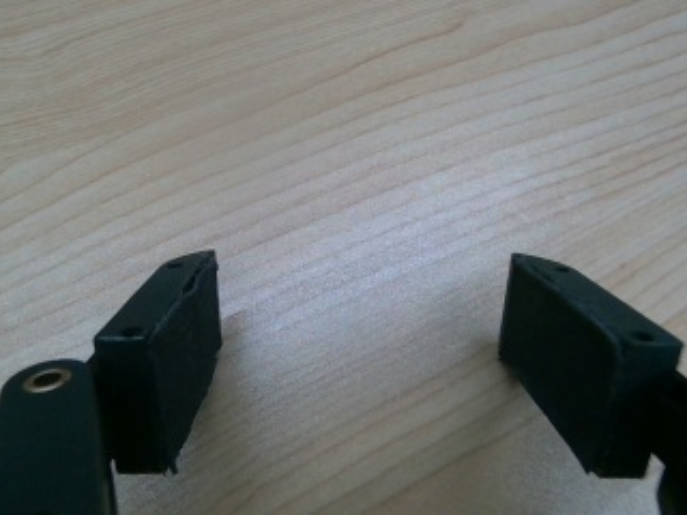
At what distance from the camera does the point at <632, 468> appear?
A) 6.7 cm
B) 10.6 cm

A

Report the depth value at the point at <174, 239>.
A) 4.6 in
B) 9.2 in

A

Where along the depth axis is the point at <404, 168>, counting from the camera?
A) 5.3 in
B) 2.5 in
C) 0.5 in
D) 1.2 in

A

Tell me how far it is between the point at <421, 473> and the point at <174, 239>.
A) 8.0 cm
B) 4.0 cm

A

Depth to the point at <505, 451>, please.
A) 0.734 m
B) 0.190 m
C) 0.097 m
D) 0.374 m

C

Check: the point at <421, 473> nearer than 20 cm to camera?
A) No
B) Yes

B

